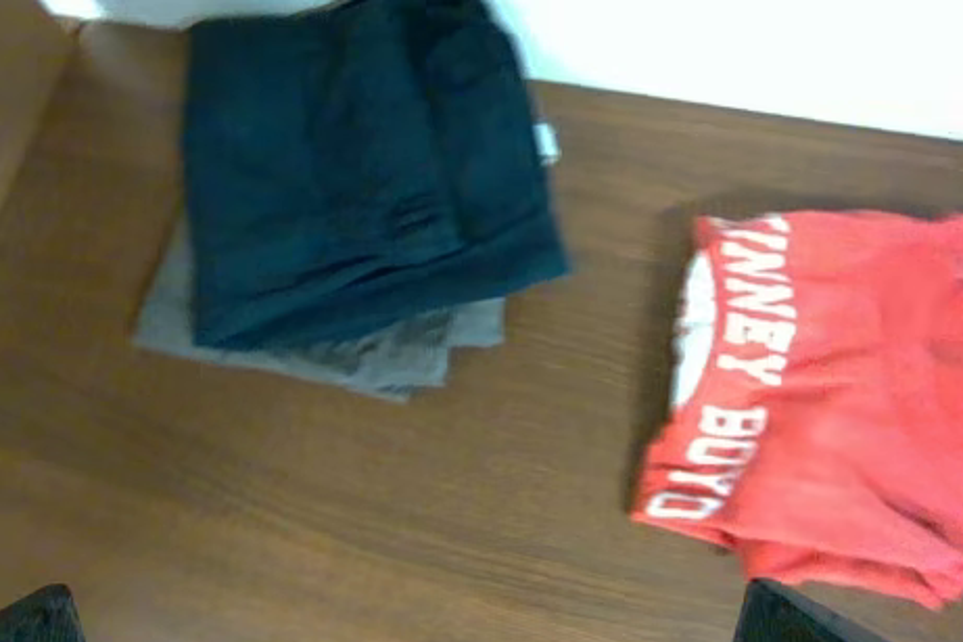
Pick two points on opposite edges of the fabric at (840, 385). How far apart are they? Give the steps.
Real span ≈ 25.9 cm
Endpoints: (808, 577), (870, 215)
Apparent span = sqrt((870 - 808)^2 + (577 - 215)^2) = 367 px
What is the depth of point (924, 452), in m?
0.428
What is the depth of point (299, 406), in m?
0.539
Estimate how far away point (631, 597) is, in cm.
47.1
